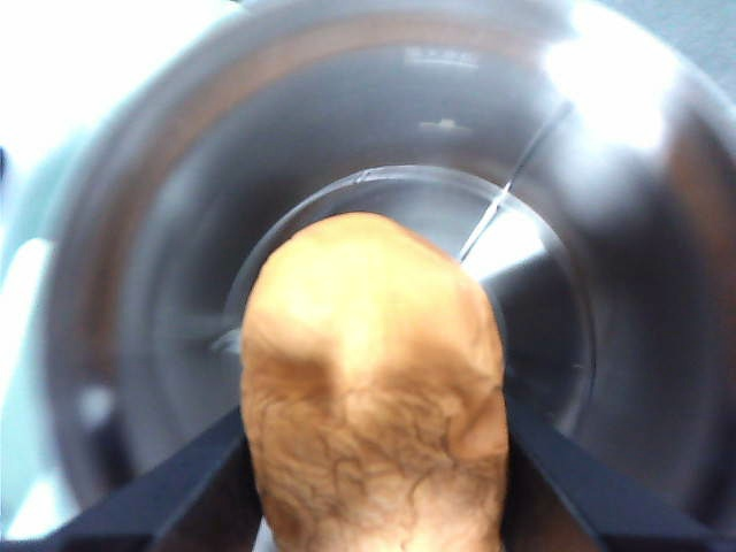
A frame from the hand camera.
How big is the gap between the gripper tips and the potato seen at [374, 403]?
Distance from the claw tips to the potato seen at [374, 403] is estimated at 46 mm.
